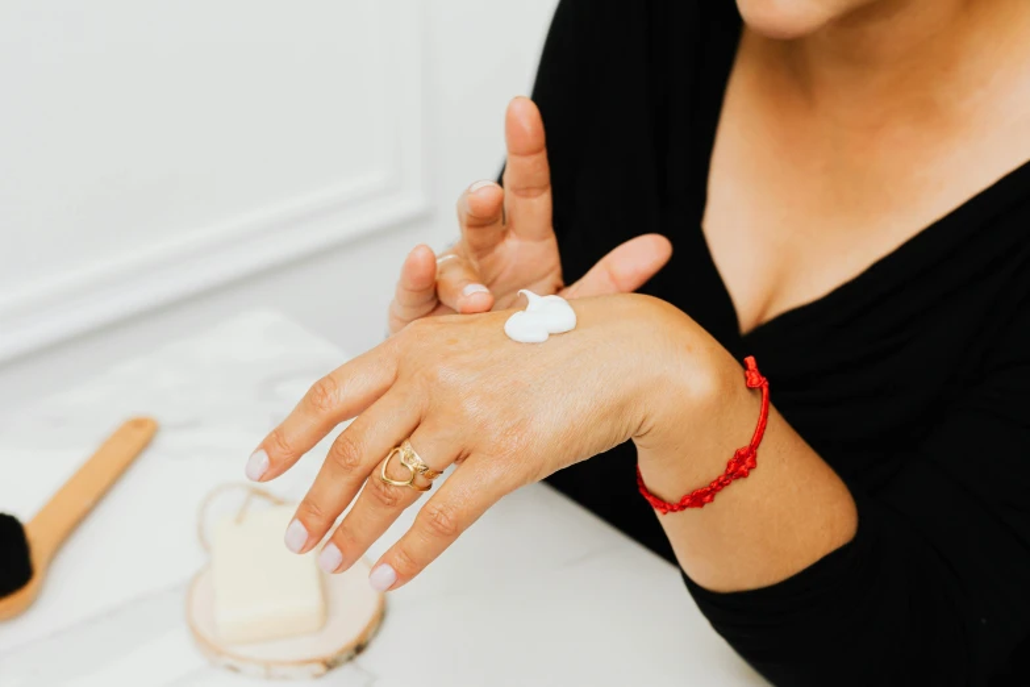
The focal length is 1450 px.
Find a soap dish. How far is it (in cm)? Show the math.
Position in the image: (291, 650)
Edge pixels: (188, 595), (372, 635)
Size in pixels = sqrt((372 - 188)**2 + (635 - 595)**2) = 188 px
Real size ~ 8.2 cm
Depth = focal length * real size / size in pixels = 1450 * 8.2 / 188 = 63.2 cm
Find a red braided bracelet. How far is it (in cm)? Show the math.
Position in the image: (732, 466)
Edge pixels: (664, 513), (768, 381)
Size in pixels = sqrt((768 - 664)**2 + (513 - 381)**2) = 168 px
Real size ~ 7.0 cm
Depth = focal length * real size / size in pixels = 1450 * 7.0 / 168 = 60.4 cm
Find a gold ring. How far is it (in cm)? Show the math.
Position in the image: (409, 466)
Edge pixels: (387, 457), (433, 479)
Size in pixels = sqrt((433 - 387)**2 + (479 - 457)**2) = 51 px
Real size ~ 2.0 cm
Depth = focal length * real size / size in pixels = 1450 * 2.0 / 51 = 56.9 cm
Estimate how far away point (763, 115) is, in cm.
78.2
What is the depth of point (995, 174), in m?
0.692
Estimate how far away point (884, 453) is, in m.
0.726
